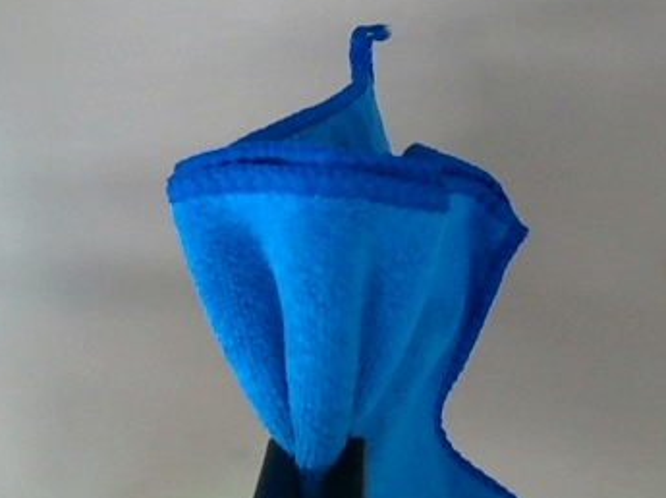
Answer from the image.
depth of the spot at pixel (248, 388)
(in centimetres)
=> Somewhere near 16 cm.
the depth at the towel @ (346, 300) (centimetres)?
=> 15 cm, roughly.
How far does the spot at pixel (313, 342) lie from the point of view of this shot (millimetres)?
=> It's 149 mm away.
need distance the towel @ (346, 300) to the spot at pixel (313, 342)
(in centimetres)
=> My estimate is 1 cm.
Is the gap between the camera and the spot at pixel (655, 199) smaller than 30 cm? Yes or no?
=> no
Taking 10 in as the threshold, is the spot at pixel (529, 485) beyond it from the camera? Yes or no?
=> yes
